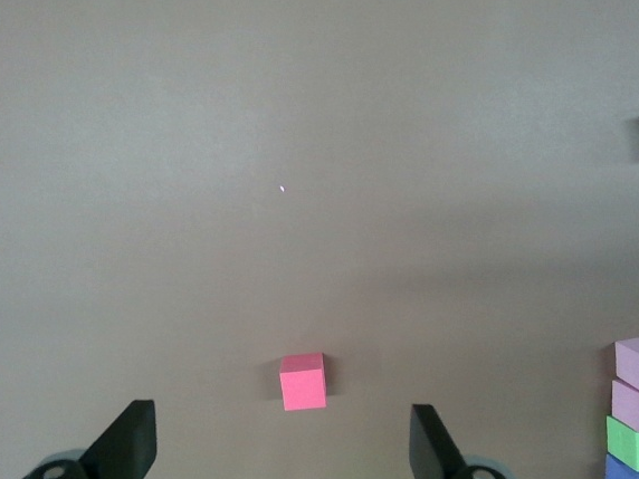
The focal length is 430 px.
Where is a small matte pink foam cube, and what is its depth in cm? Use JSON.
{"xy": [303, 383], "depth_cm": 61.6}
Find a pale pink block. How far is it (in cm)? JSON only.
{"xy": [638, 355], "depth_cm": 61.6}
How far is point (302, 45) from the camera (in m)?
0.573
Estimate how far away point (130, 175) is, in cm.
61.1
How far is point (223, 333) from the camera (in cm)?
65.9
